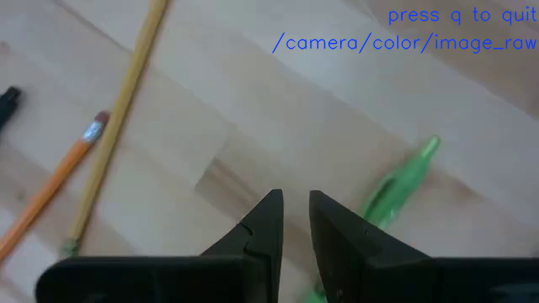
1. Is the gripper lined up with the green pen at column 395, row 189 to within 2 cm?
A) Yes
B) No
B
